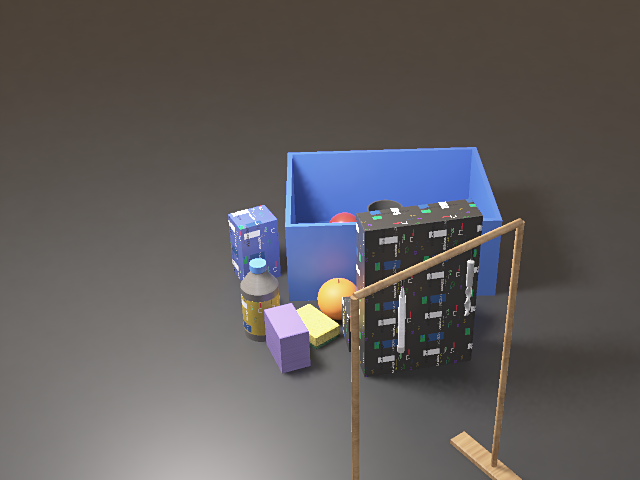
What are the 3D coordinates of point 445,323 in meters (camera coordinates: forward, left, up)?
(1.516, -0.213, -0.142)

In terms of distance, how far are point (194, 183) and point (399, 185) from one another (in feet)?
1.705

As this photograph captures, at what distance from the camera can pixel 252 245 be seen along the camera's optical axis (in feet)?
5.705

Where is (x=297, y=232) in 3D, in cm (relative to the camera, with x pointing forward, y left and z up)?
(165.2, 4.2, 1.4)

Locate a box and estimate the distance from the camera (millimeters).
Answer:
(254, 240), 1735 millimeters

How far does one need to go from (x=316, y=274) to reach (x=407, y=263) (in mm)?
309

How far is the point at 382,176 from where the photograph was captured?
6.302 feet

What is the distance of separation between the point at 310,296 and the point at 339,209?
298mm

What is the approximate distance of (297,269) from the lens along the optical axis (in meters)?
1.697

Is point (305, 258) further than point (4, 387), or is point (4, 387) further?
point (305, 258)

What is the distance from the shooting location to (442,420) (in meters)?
1.452

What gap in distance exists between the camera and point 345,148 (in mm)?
2282

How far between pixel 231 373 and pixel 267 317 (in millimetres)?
116

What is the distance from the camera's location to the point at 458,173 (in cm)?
192.0

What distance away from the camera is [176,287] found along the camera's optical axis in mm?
1786

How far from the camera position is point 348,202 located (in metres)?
1.955

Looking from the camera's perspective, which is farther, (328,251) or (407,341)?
(328,251)

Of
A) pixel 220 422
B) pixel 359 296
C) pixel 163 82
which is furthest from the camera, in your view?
pixel 163 82
